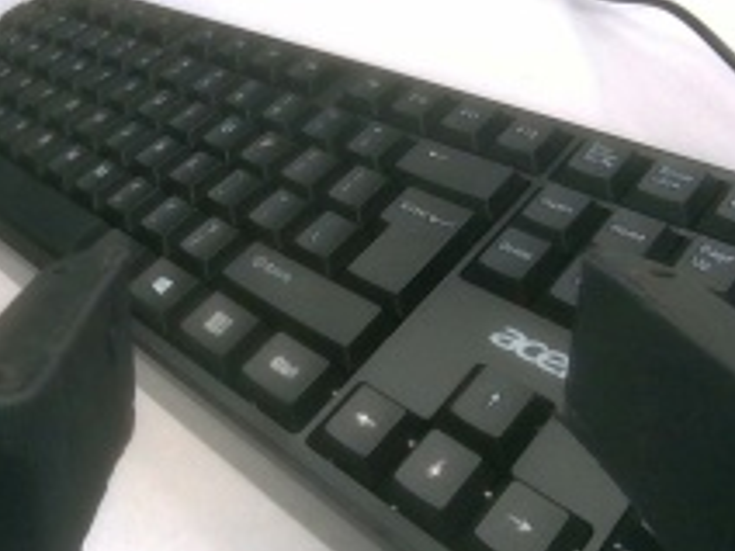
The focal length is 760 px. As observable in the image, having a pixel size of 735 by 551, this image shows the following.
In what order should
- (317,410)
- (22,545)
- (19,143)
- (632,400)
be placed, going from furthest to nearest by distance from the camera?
(19,143) → (317,410) → (632,400) → (22,545)

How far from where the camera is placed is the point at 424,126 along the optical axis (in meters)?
0.233

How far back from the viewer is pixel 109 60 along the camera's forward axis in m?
0.295

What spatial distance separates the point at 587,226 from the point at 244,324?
3.51 inches

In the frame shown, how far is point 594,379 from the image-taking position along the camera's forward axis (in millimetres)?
97

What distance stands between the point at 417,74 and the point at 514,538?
7.62 inches

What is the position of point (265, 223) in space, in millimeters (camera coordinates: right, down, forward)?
(-29, -15, 211)

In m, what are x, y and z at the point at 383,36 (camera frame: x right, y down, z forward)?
(0.006, -0.100, 0.315)

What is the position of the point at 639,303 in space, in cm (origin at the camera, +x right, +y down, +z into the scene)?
(3.0, 0.3, 8.8)

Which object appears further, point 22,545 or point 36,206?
point 36,206

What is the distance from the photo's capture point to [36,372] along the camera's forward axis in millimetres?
67

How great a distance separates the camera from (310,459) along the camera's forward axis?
0.165 m

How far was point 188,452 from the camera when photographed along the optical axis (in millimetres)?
188

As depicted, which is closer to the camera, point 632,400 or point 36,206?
point 632,400

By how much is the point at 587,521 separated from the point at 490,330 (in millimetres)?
48

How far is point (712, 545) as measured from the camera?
0.077 metres

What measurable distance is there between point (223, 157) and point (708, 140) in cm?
14.9

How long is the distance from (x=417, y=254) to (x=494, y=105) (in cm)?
6.7

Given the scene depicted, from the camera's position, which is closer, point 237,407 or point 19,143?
point 237,407

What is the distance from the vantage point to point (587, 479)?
0.152 m

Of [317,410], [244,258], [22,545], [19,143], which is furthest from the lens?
[19,143]

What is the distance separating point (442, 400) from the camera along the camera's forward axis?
0.553 ft
